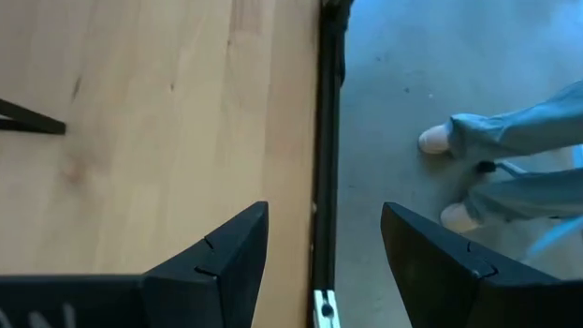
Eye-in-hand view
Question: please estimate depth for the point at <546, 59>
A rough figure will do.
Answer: 55 inches

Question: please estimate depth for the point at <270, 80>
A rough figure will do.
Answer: 13 inches

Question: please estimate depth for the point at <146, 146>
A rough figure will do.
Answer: 12 inches

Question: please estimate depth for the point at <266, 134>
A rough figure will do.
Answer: 12 inches

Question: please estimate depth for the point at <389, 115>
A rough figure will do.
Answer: 48 inches

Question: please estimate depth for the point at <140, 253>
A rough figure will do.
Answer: 11 inches

